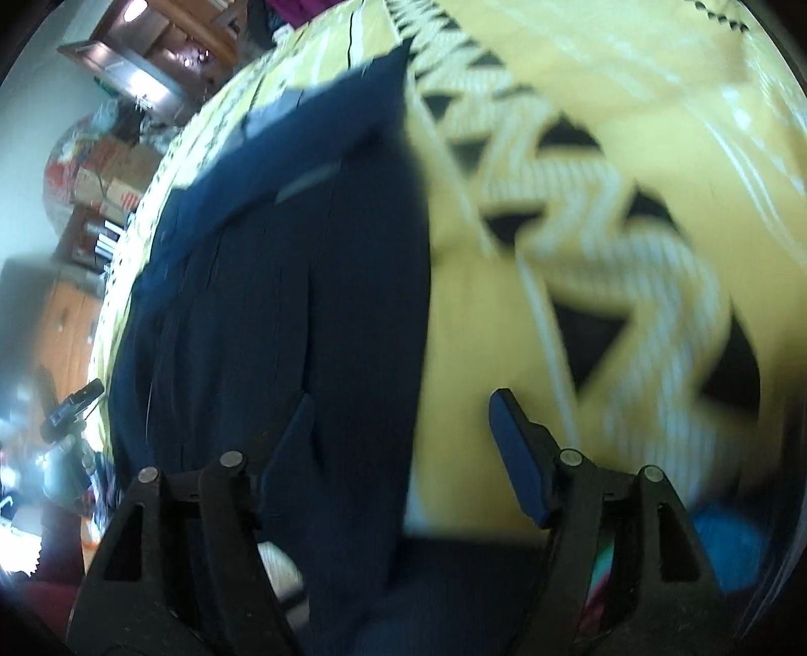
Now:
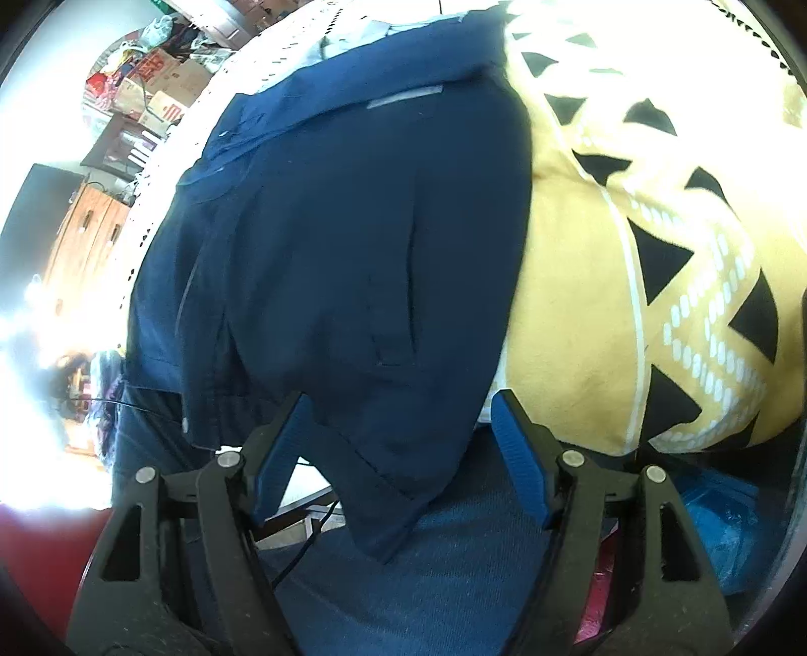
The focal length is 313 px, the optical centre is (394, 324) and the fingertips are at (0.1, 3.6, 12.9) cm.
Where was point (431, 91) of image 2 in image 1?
[331, 168]
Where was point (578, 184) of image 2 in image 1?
[486, 253]
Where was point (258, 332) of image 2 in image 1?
[208, 447]
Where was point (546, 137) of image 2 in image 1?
[449, 198]
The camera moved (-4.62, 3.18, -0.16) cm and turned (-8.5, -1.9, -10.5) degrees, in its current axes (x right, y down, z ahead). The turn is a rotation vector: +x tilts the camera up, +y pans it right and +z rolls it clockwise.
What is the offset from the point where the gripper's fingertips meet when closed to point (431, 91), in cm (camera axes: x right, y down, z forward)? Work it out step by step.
Same point in image 1: (331, 168)
Lens distortion: too large to triangulate
Depth by eye ≈ 19.1 cm
Right of the camera ≈ 2.9 cm
Down from the camera ≈ -18.0 cm
From the fingertips = (right, down, depth) − fingertips = (2.9, -18.0, 19.1) − (0.1, 3.6, 12.9) = (2.8, -21.6, 6.2) cm
Between the fingers? no
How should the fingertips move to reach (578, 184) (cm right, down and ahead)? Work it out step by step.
Same point in image 1: (486, 253)
Lens distortion: too large to triangulate
Depth by eye ≈ 14.0 cm
Right of the camera ≈ 10.3 cm
Down from the camera ≈ -7.8 cm
From the fingertips = (right, down, depth) − fingertips = (10.3, -7.8, 14.0) − (0.1, 3.6, 12.9) = (10.2, -11.4, 1.1) cm
Between the fingers? no
